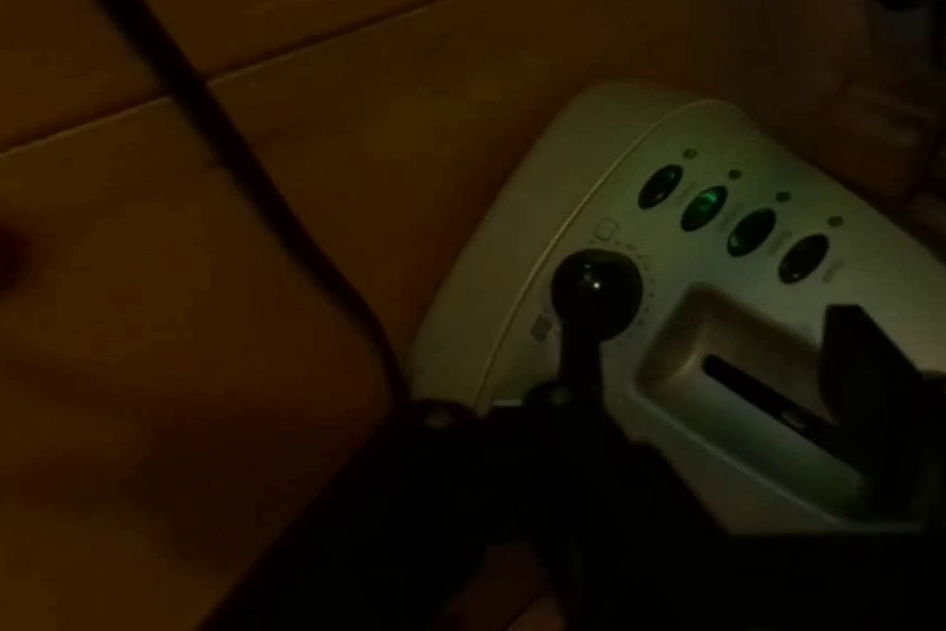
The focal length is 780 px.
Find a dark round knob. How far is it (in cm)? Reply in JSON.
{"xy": [595, 285], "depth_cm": 20.4}
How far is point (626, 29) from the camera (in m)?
0.275
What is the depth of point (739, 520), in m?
0.170
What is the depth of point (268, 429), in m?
0.235
